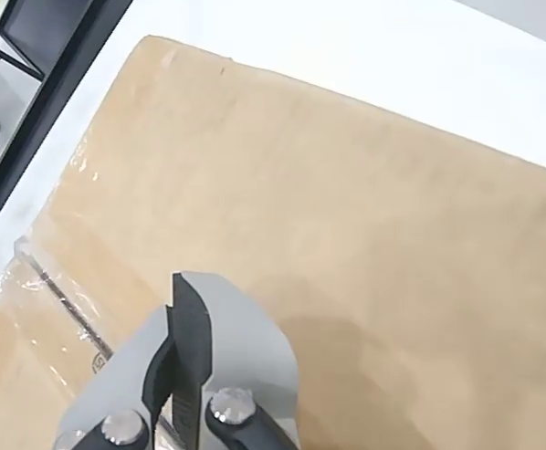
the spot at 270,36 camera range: 39.3 centimetres
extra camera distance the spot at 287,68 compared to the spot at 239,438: 29.9 centimetres
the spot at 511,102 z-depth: 28.5 centimetres
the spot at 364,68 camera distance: 34.0 centimetres
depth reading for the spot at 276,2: 40.1 centimetres
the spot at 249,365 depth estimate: 8.9 centimetres
